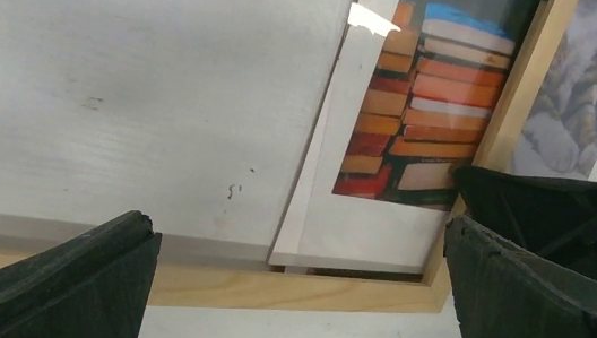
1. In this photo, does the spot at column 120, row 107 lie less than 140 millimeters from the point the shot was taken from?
no
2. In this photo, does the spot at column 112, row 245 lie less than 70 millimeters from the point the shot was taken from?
no
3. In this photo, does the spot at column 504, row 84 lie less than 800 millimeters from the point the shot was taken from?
yes
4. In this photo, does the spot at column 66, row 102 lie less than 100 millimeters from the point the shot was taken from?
no
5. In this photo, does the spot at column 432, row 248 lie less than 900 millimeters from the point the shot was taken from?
yes
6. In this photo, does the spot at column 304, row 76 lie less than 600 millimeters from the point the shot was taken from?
yes
